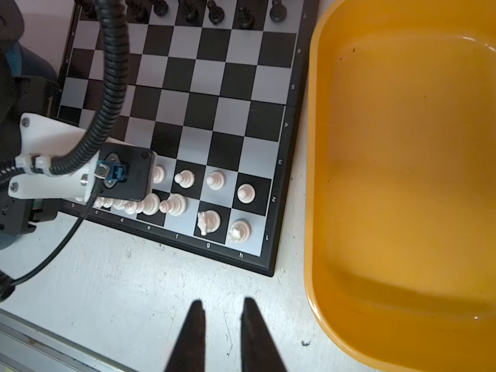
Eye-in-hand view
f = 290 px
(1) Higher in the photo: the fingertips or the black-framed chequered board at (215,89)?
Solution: the black-framed chequered board at (215,89)
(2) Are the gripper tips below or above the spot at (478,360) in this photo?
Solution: above
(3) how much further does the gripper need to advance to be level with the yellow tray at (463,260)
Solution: 10.3 cm
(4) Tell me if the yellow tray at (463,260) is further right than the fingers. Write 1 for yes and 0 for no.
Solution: 1
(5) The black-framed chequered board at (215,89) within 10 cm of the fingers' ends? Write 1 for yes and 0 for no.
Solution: 0
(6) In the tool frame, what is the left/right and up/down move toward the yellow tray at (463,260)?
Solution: 19.3 cm right; 8.9 cm down
